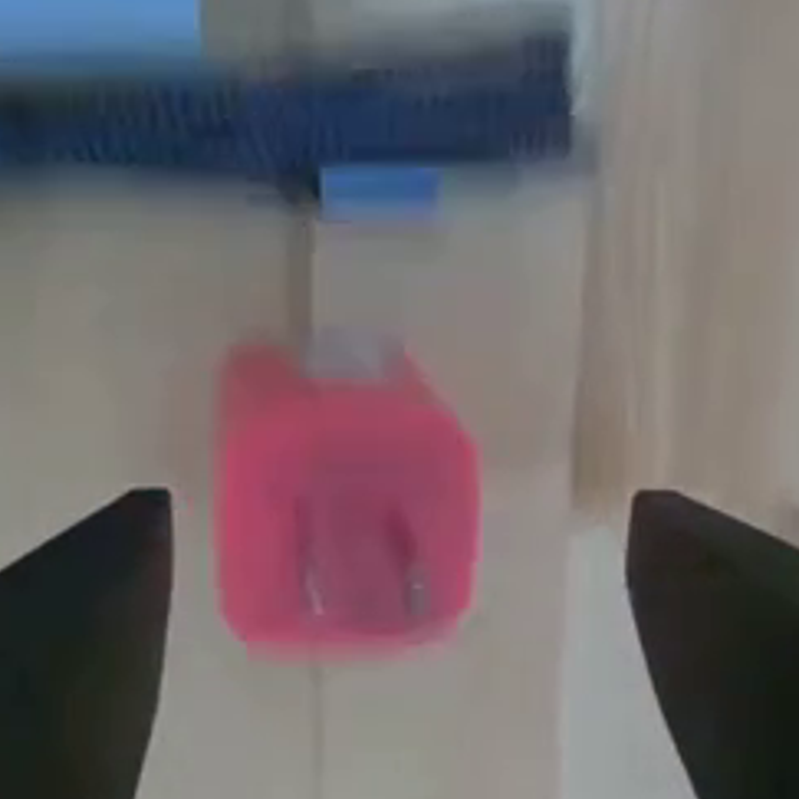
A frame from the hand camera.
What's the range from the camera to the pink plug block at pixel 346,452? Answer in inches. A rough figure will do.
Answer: Close to 5 inches.
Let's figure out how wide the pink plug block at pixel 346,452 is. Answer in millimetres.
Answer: Maybe 34 millimetres.
